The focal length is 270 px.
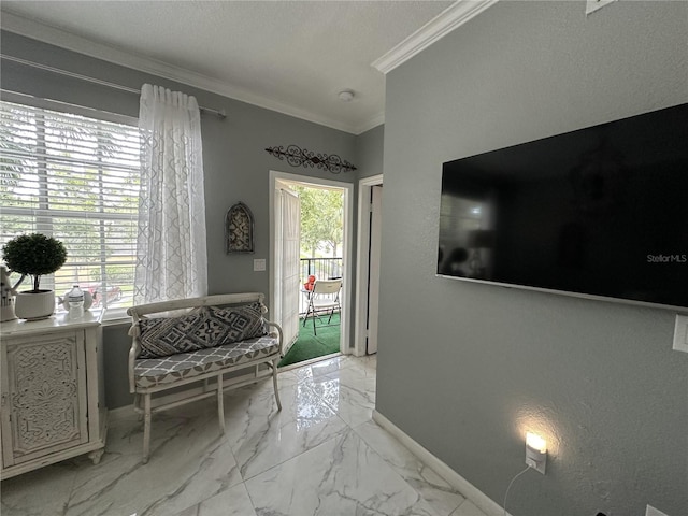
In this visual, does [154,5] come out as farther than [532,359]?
Yes

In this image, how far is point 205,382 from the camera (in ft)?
7.67

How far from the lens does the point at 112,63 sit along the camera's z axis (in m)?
1.98

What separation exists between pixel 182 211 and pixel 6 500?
6.05ft

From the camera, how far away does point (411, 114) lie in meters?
1.79

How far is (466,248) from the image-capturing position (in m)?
1.43

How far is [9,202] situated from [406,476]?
300 cm

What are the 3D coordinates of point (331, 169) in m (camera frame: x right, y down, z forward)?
(-0.14, -0.98, 3.03)

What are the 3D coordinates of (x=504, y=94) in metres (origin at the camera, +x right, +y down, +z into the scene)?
(0.78, -0.79, 1.33)

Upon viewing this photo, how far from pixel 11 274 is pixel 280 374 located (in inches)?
85.4

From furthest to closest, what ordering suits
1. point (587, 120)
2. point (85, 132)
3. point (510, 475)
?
point (85, 132), point (510, 475), point (587, 120)

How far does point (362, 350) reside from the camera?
11.0ft

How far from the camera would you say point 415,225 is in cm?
180

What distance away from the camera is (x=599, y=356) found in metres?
1.05

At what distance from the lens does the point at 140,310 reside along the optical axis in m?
2.01

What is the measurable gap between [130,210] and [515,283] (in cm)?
262

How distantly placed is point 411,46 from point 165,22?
1.52 m

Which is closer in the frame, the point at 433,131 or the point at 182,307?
the point at 433,131

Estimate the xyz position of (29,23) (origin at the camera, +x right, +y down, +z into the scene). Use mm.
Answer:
(-1962, -1466, 1710)

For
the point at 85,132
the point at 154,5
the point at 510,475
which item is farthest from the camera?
the point at 85,132

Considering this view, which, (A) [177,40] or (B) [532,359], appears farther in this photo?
(A) [177,40]

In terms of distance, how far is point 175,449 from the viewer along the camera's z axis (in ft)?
5.90

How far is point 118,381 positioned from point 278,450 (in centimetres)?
138
